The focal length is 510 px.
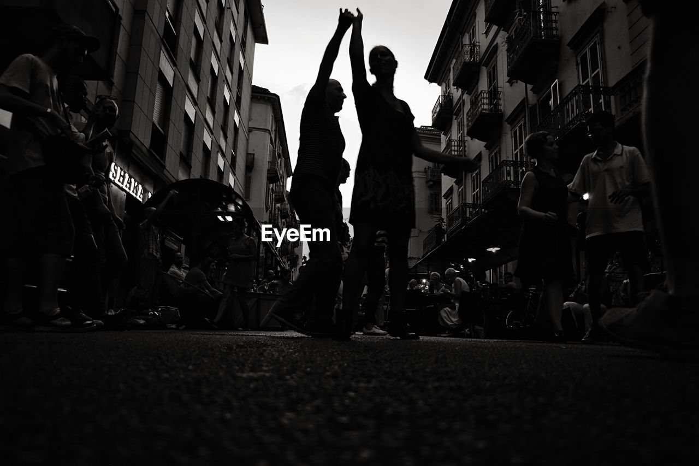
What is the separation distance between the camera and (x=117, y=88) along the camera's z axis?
38.3 ft

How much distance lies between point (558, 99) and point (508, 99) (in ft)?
13.9

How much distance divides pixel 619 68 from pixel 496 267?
29.4 feet

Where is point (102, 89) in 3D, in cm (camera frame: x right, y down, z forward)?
(-524, -305, 1077)

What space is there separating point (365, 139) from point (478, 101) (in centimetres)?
1747

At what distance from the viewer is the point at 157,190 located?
14.2 meters

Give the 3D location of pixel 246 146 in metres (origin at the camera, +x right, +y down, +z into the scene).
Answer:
(-5.73, -4.78, 28.06)

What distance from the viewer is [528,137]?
443 centimetres

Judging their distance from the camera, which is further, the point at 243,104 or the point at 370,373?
the point at 243,104

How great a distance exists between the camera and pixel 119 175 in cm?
1168

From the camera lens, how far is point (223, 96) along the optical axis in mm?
21578

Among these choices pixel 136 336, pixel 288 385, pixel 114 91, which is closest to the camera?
pixel 288 385

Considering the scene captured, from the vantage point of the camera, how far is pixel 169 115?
48.7 ft

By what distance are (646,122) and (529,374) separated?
0.95 m

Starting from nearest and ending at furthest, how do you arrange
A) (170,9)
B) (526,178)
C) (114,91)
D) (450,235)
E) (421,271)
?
1. (526,178)
2. (114,91)
3. (170,9)
4. (450,235)
5. (421,271)

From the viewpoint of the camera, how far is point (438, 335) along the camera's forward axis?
8.80 meters

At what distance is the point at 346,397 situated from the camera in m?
0.76

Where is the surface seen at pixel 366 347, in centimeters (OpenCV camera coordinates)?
(7, 49, 220)

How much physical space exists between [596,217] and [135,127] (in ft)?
36.0

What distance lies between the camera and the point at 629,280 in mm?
4109

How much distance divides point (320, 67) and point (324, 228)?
1134 mm

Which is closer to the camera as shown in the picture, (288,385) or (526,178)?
(288,385)
